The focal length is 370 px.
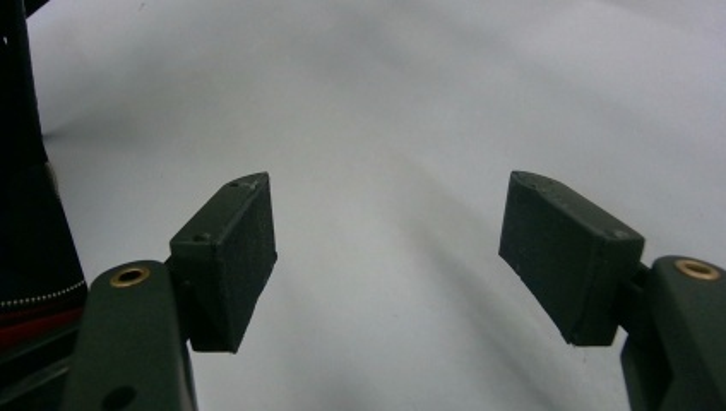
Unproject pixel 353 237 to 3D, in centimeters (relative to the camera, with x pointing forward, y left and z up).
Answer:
(17.3, 0.4, -1.5)

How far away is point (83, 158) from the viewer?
0.881 ft

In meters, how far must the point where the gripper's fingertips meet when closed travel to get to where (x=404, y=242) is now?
0.05

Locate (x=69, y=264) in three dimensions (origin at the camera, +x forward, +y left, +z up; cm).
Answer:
(23.3, 18.5, -3.8)

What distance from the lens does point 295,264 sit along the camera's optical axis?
0.576 feet

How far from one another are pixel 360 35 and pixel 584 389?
21.7cm

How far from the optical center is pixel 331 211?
0.18 metres

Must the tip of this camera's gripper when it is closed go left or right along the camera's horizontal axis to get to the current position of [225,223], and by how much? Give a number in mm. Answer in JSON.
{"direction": "left", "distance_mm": 37}

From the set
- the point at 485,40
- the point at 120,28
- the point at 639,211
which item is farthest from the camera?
the point at 120,28

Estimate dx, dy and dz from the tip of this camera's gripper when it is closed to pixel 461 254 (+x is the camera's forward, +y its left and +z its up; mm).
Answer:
(42, -32, -14)

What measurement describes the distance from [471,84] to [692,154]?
0.10 metres

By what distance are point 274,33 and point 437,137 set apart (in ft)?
0.52

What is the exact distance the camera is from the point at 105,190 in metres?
0.24

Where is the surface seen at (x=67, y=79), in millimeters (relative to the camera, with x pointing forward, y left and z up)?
(332, 265, 113)

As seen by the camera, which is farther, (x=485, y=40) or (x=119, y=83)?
(x=119, y=83)

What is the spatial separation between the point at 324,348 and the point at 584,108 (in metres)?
0.16

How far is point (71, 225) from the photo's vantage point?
0.779 ft

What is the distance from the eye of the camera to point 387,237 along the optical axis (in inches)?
6.61

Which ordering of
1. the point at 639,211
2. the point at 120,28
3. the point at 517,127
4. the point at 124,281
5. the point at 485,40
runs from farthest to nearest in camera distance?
the point at 120,28
the point at 485,40
the point at 517,127
the point at 639,211
the point at 124,281

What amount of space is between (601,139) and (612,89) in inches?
1.10

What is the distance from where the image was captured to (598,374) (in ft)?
0.40

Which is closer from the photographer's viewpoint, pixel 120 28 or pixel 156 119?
pixel 156 119

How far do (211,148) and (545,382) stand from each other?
211 millimetres

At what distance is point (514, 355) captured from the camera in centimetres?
13.2

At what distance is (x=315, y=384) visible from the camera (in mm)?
148

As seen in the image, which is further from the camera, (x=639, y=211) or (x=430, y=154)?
(x=430, y=154)

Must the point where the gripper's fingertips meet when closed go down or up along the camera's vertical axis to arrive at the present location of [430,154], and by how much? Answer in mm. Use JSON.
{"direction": "up", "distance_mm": 31}
